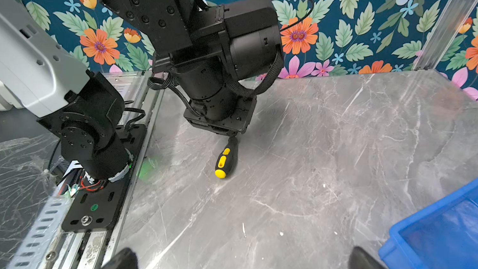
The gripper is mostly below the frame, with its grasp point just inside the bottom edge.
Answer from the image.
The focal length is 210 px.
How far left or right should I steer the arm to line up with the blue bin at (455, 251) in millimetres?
279 to the right
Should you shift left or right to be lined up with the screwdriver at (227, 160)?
left
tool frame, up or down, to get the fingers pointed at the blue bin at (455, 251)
down
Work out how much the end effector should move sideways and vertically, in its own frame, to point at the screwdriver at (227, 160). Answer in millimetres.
13 to the left and 107 down
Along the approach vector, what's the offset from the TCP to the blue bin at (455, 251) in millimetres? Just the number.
116
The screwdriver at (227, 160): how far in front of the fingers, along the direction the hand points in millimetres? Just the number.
240
